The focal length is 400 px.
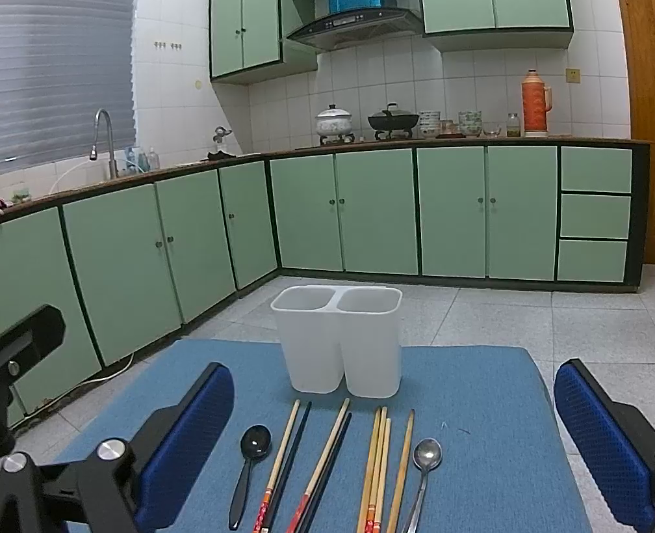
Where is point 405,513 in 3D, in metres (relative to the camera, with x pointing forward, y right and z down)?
(0.300, 0.060, 0.219)

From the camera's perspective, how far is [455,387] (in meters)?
0.47

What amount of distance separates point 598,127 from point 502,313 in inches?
52.42

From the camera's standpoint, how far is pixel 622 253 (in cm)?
158.0

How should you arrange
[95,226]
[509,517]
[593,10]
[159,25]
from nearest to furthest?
[509,517] < [95,226] < [593,10] < [159,25]

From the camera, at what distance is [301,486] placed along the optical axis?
1.147 ft

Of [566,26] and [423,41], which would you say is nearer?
[566,26]

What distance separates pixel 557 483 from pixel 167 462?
358 mm

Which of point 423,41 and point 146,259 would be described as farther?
point 423,41

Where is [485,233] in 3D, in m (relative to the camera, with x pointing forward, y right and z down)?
(1.912, 0.799, -0.163)

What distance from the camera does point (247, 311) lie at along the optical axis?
2110 mm

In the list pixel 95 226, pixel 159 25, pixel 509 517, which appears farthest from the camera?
pixel 159 25

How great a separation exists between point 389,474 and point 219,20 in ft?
9.62

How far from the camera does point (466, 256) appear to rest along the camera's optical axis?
2003 millimetres

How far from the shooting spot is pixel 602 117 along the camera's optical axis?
1.84 metres

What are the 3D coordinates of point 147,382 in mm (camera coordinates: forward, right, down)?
(558, -284, 178)

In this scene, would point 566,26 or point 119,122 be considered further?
point 119,122

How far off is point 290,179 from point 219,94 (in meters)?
0.99

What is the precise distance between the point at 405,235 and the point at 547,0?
1.50m

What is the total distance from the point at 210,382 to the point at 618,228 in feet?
6.72

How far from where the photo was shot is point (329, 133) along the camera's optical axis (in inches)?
93.76

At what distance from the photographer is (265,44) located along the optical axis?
7.483ft

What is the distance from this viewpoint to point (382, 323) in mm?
431
